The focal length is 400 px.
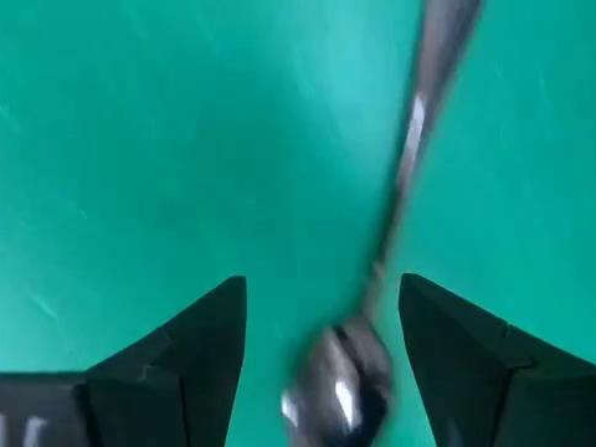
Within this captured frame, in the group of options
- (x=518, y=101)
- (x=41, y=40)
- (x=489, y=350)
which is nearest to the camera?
(x=489, y=350)

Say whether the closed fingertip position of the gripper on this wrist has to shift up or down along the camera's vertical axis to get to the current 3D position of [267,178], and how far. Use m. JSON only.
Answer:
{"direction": "up", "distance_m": 0.034}

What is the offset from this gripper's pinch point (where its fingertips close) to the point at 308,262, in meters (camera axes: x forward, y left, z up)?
(0.034, 0.001, 0.005)

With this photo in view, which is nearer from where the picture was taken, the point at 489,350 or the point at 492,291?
the point at 489,350

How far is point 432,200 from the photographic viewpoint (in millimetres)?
143

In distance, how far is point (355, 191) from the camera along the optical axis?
0.457 ft

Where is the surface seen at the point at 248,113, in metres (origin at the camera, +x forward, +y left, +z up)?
(0.129, 0.016, 0.035)

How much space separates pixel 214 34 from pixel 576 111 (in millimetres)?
122

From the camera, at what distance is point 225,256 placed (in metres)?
0.140

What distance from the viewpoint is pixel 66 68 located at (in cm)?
11.9

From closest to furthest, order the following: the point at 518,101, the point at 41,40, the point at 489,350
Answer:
the point at 489,350
the point at 41,40
the point at 518,101

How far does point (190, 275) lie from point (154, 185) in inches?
1.32

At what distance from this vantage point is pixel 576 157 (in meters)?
0.143

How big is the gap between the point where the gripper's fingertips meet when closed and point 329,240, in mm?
36

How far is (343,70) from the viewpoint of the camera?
0.129m

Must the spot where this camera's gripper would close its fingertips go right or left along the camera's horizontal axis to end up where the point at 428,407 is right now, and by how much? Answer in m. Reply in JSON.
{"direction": "right", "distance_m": 0.024}

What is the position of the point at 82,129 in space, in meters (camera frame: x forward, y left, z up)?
(0.124, 0.069, 0.030)

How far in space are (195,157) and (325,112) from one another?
0.147ft

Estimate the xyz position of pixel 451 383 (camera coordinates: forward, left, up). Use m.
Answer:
(0.081, -0.030, -0.032)

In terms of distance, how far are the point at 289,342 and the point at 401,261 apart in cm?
5.1

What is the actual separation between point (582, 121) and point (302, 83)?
0.097m

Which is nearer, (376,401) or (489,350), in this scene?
(489,350)

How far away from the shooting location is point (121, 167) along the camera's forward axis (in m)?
0.129

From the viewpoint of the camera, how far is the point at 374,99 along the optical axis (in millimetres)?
132

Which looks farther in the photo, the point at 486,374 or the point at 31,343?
the point at 31,343

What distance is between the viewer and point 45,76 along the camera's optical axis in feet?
0.392

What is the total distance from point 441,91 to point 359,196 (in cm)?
4.3
